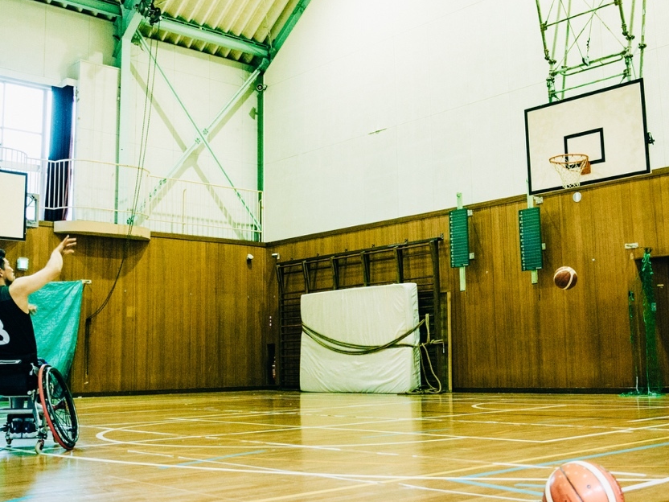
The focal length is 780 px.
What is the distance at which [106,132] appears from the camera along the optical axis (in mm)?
15241

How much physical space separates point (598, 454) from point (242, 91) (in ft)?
46.9

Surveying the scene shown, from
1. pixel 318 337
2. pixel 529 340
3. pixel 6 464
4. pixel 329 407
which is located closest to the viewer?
pixel 6 464

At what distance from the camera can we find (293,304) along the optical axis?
54.2ft

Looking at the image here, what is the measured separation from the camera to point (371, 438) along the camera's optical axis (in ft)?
19.6

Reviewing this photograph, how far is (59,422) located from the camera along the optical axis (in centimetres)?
538

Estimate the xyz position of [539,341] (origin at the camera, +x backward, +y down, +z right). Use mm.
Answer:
(-12069, 1412, 3210)

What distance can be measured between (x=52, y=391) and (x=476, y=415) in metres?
4.31

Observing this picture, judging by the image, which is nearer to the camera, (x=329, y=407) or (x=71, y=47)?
(x=329, y=407)

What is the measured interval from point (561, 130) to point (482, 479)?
7672 mm

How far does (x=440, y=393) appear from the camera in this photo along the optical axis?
12785 mm

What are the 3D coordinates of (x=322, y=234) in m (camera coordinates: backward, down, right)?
(-15.80, -0.33, -0.25)

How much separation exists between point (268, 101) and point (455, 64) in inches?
214

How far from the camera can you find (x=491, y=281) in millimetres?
12782

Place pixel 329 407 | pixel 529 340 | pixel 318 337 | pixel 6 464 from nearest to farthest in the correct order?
pixel 6 464 < pixel 329 407 < pixel 529 340 < pixel 318 337

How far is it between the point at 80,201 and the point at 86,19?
3741 mm

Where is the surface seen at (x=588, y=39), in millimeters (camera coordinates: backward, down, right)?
(-11706, -3232, 3870)

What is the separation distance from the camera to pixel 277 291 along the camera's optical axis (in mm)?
16892

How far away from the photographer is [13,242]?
44.6ft

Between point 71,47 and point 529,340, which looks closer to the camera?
point 529,340

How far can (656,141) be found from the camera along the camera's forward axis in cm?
1086

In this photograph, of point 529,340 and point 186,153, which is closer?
point 529,340

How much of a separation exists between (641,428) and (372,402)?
5542 mm
